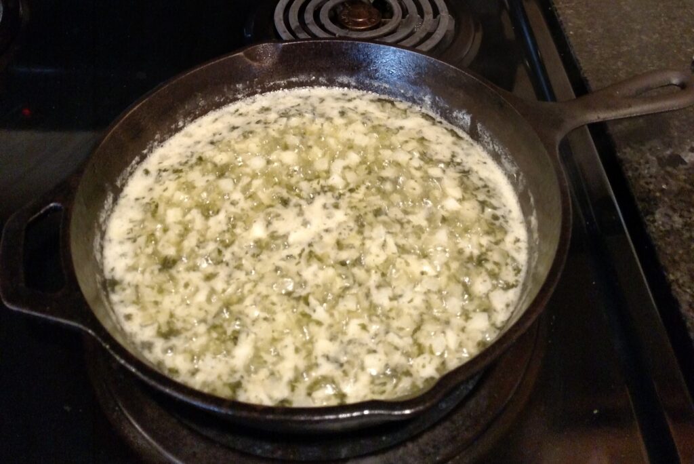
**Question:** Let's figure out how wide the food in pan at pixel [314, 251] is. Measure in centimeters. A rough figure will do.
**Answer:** roughly 26 centimeters

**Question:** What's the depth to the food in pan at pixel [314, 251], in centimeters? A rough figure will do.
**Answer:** It's about 48 centimeters away.

